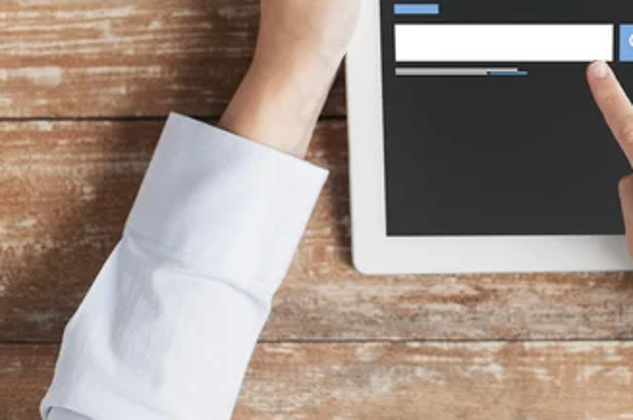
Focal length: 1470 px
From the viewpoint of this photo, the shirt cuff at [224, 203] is 0.732 metres away.
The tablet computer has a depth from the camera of 0.752 metres.
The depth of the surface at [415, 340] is 0.788 metres.
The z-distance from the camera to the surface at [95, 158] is 0.786 metres.
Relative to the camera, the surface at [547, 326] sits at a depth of 0.785 metres.
